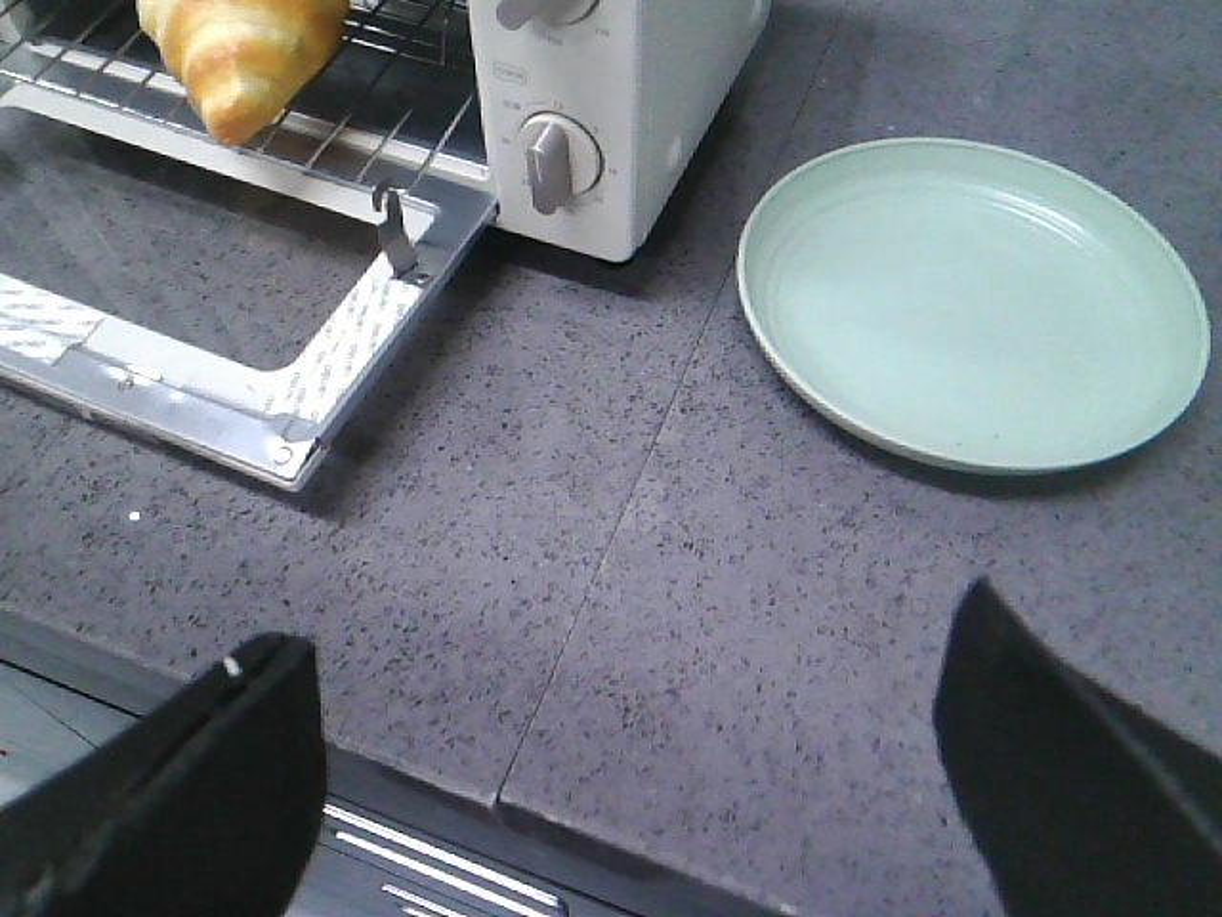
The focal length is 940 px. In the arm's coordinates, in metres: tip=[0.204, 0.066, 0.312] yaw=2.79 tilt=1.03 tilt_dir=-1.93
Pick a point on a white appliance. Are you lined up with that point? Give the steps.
White appliance: at (541, 119)
Going straight down, the gripper lands: below the picture
Gap right in the picture ≈ -0.027 m
Gap up in the picture ≈ 0.271 m
Picture right, in the arm's axes = (cos(yaw), sin(yaw)) = (cos(2.79), sin(2.79)) = (-0.939, 0.344)
Picture up, in the arm's axes = (-sin(yaw), cos(yaw)) = (-0.344, -0.939)
Move = gap right × picture right + gap up × picture up = -0.027 × (-0.939, 0.344) + 0.271 × (-0.344, -0.939) = (-0.068, -0.264) m
Target = tip + move = (0.204, 0.066) + (-0.068, -0.264) = (0.136, -0.198) m
Distance to move = √((-0.068)² + (-0.264)²) = 0.273 m
Lined up (within 0.02 m)? 0.273 ≥ 0.02, so no
